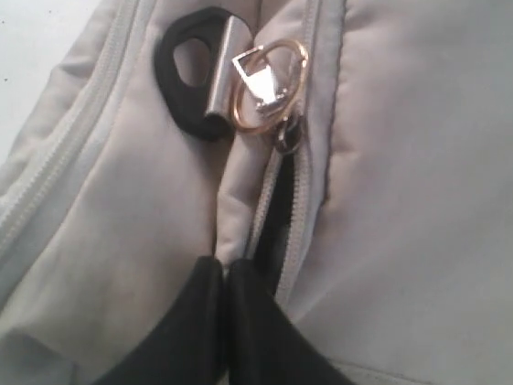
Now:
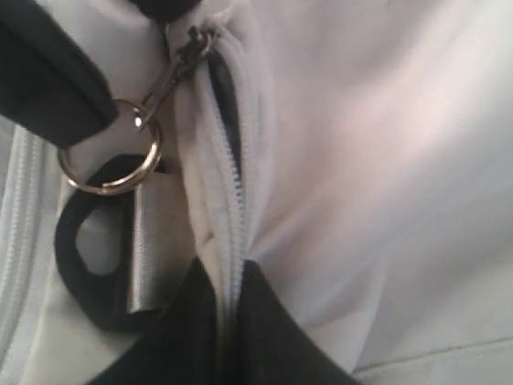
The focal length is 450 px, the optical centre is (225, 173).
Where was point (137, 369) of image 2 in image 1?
on the gripper
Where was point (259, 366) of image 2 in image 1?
on the gripper
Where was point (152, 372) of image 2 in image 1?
on the gripper
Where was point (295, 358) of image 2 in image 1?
on the gripper
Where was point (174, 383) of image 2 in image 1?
on the gripper
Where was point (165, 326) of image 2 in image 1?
on the gripper
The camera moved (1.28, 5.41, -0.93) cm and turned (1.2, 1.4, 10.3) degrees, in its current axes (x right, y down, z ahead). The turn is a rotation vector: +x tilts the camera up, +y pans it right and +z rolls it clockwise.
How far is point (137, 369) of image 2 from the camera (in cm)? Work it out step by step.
In image 1: it moves with the camera, so can't triangulate
Estimated depth ≈ 6.9 cm
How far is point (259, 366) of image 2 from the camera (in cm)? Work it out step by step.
In image 1: it moves with the camera, so can't triangulate
Estimated depth ≈ 7.2 cm
